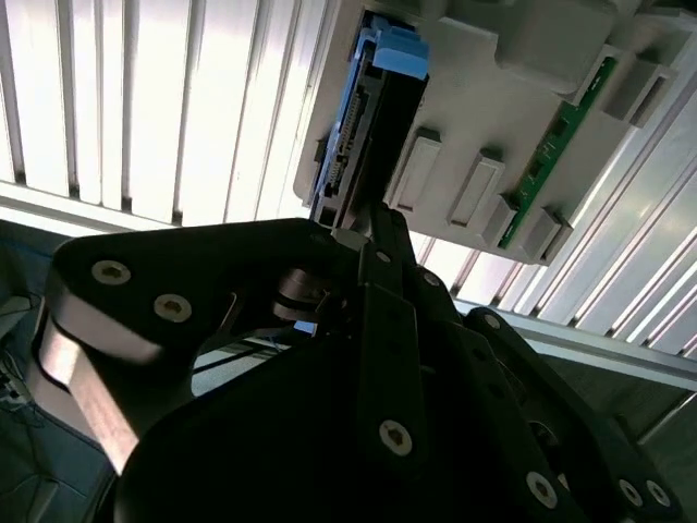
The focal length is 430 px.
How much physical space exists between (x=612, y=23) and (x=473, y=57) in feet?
0.465

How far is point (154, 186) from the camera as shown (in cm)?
33.0

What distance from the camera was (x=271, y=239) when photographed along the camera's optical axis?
4.19 inches

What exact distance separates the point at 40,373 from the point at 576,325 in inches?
16.20

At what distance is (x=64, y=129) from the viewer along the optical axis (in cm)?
30.5

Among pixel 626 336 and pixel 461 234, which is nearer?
pixel 461 234

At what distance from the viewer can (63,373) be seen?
0.078m

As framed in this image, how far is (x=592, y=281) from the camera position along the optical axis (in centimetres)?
36.4

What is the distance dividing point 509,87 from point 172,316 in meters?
0.273

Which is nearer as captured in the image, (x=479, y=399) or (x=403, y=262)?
(x=479, y=399)

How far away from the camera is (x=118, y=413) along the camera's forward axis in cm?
6.7

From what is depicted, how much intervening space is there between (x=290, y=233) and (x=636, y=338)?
16.16 inches

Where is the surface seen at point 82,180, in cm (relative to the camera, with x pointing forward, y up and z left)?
(32.8, 6.1, 20.4)

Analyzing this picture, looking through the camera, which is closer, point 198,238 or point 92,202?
point 198,238

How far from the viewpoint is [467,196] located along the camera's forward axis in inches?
12.23

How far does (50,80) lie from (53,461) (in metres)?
2.333

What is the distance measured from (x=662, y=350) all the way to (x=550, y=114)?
272 mm

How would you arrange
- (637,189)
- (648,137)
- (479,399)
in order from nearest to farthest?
(479,399)
(648,137)
(637,189)

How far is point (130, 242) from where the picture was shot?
3.36 inches

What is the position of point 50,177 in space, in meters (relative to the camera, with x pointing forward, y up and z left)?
(0.327, 0.063, 0.228)

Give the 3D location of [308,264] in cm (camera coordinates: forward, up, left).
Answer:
(10.8, -0.1, 1.0)

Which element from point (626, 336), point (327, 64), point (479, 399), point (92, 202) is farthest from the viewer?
point (626, 336)

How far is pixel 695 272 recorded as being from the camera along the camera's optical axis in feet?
1.167
